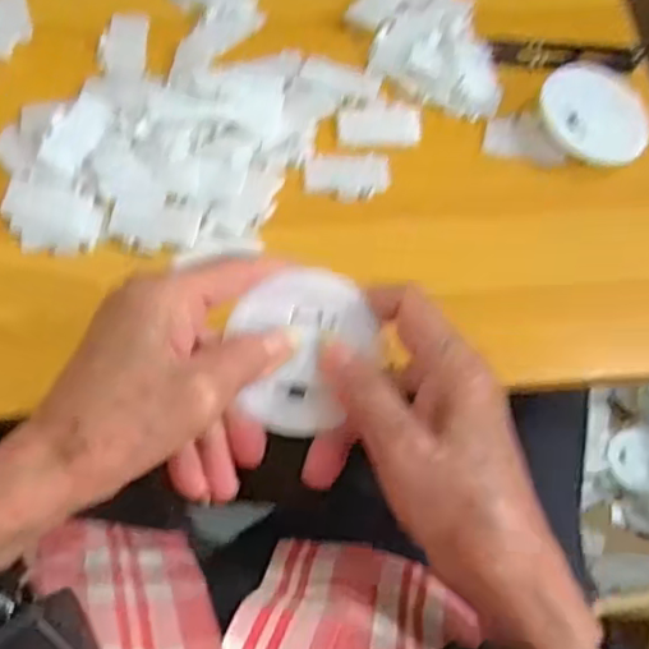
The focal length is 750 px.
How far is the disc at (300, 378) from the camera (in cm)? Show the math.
Endpoints: (302, 266), (302, 438)
Real size ≈ 7.3 cm
Apparent size = 438 − 266 = 172 px
Depth = focal length × real size / apparent size = 750 × 7.3 / 172 = 31.8 cm
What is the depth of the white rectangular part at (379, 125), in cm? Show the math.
Endpoints: (336, 126), (421, 126)
Real size ≈ 5.0 cm
Apparent size = 421 − 336 = 85 px
Depth = focal length × real size / apparent size = 750 × 5.0 / 85 = 44.1 cm
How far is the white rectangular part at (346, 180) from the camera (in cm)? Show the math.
Endpoints: (303, 178), (391, 177)
Real size ≈ 5.0 cm
Apparent size = √((391 − 303)² + (178 − 177)²) = 88 px
Depth = focal length × real size / apparent size = 750 × 5.0 / 88 = 42.6 cm
